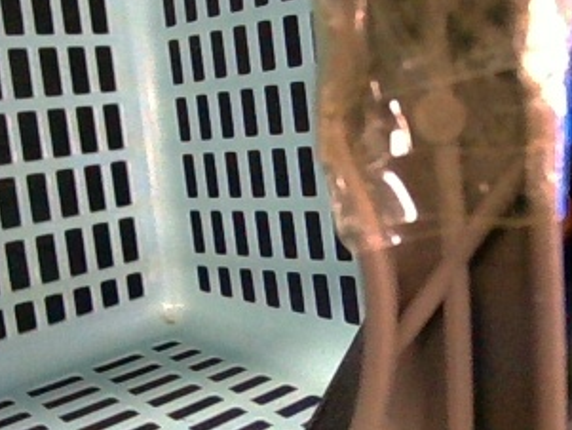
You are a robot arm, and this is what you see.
Question: Which one is more distant from the lens: pixel (164, 417) or pixel (371, 335)?
Answer: Pixel (164, 417)

Question: Is pixel (75, 168) more remote from the camera than pixel (289, 46)? Return a boolean.
Answer: True

Question: Which is at less depth: pixel (379, 301) or pixel (268, 286)?
Answer: Pixel (379, 301)

Question: In this image, is pixel (118, 128) over 17cm away from the camera? Return a boolean.
Answer: True

Question: How far is pixel (268, 286) away from pixel (371, 335)?
Answer: 25.7cm

